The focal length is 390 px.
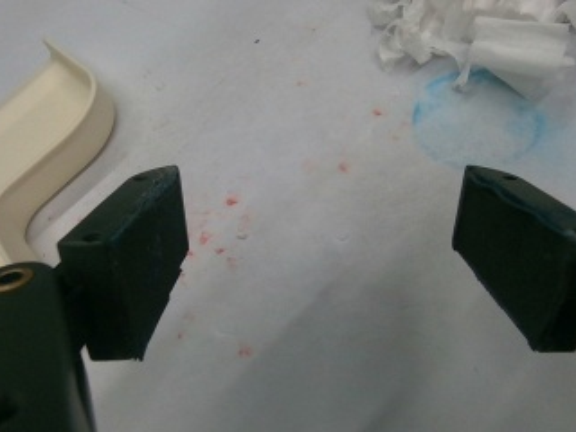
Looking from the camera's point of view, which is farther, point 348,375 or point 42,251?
point 42,251

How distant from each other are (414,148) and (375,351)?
0.076 m

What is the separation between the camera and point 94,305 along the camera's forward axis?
0.077 metres

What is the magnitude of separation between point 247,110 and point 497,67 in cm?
10.6

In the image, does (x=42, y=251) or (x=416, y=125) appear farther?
(x=42, y=251)

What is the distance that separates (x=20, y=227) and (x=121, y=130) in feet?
0.208

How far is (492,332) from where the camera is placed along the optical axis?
110 millimetres

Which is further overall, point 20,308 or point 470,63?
point 470,63

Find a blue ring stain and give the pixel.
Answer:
(476, 126)

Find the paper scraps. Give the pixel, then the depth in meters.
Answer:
[486, 31], 0.154 meters

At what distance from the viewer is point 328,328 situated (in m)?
0.123

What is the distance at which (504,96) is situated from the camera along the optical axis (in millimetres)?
147

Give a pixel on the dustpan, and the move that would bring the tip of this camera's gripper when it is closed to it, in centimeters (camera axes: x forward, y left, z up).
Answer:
(0, 170), offset (10.0, 15.8, 1.9)

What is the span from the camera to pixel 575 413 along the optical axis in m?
0.096

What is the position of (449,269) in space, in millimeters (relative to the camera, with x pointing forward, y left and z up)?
(122, -51, -17)

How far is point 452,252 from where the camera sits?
0.124m

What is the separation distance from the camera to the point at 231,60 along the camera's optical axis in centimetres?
20.2

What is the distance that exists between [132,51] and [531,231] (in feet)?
0.760

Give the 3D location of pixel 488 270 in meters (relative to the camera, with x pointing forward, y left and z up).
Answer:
(0.090, -0.047, -0.013)

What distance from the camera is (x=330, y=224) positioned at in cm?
14.1
